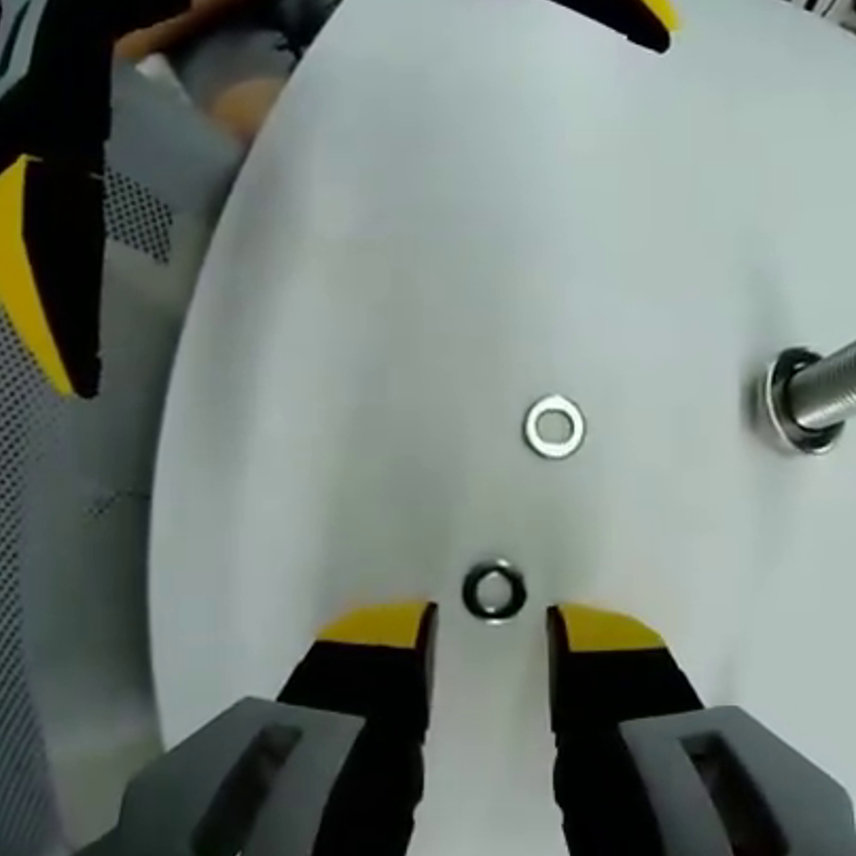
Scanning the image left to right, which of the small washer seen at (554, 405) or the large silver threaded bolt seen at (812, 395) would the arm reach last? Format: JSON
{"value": "the large silver threaded bolt"}
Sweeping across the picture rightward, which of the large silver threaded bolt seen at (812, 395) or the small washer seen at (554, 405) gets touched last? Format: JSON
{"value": "the large silver threaded bolt"}
